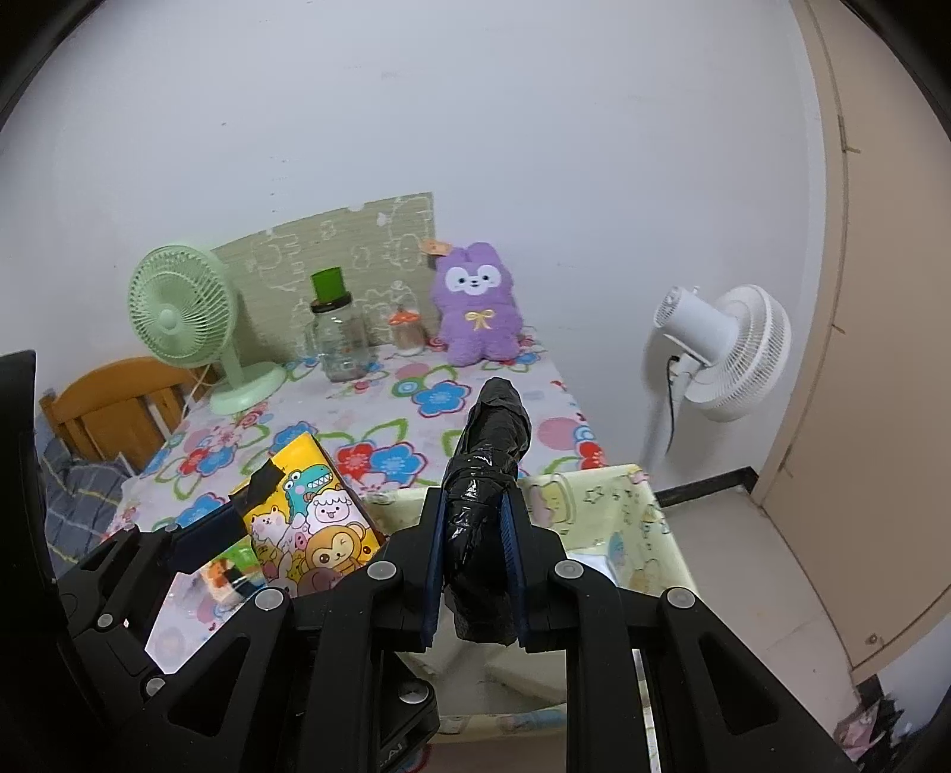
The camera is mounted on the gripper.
Q1. How wide does the purple plush toy at <470, 291> measure, in m?
A1. 0.119

Q2. Can you see whether the white fan at <734, 339> or the yellow cartoon-print box at <312, 535> is farther from the camera?
A2. white fan

Q3. What distance separates the yellow cartoon-print box at <312, 535> from the purple plush toy at <470, 291>, in m?
A3. 0.504

